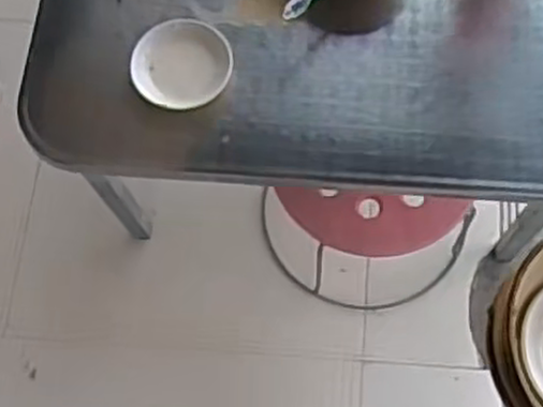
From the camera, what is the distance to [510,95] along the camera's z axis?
0.897 metres

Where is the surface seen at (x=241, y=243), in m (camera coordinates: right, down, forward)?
(-0.050, 0.068, 1.381)

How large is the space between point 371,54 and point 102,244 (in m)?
0.676

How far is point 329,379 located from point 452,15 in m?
0.652

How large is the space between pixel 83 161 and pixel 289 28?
0.892 feet

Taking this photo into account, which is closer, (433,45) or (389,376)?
(433,45)

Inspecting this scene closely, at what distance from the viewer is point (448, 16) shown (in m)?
0.928

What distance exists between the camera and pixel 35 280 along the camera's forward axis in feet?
4.539

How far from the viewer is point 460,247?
1.340 meters

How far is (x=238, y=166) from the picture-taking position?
2.865 ft

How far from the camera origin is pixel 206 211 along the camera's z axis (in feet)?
4.555

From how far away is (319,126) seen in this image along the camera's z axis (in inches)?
34.72

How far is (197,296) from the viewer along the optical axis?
1380 mm

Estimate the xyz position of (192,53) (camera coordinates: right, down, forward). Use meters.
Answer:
(-0.088, -0.168, 0.896)

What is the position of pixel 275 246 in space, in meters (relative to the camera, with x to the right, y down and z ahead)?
(0.007, 0.073, 1.368)

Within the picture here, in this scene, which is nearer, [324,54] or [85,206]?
[324,54]

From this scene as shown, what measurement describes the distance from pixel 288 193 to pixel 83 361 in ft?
1.608

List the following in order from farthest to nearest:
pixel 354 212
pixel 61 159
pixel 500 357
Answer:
pixel 354 212
pixel 61 159
pixel 500 357

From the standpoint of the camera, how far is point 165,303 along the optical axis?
138.1cm

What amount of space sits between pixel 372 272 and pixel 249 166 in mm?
539

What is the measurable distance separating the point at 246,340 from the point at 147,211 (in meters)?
0.276

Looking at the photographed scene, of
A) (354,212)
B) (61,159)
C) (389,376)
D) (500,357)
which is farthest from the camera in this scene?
(389,376)

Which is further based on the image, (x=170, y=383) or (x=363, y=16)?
(x=170, y=383)
